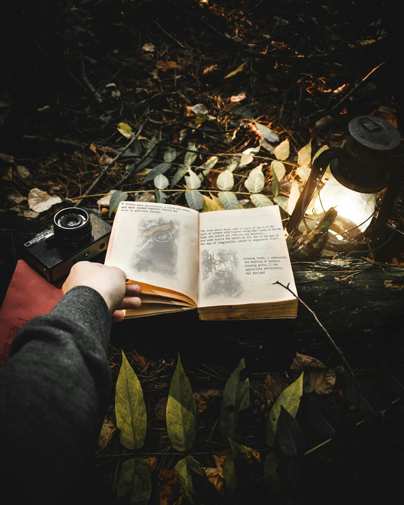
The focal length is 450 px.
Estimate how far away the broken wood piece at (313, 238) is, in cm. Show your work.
Endpoints: (288, 252), (337, 215)
Physical size ≈ 8.8 cm
Size in the image = √((337 - 288)² + (252 - 215)²) = 61 px
Depth = focal length · physical size / size in the image = 450 · 8.8 / 61 = 64.9 cm
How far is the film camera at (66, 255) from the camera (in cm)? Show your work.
Endpoints: (31, 266), (106, 222)
Physical size ≈ 11.8 cm
Size in the image = √((106 - 31)² + (266 - 222)²) = 87 px
Depth = focal length · physical size / size in the image = 450 · 11.8 / 87 = 61.0 cm
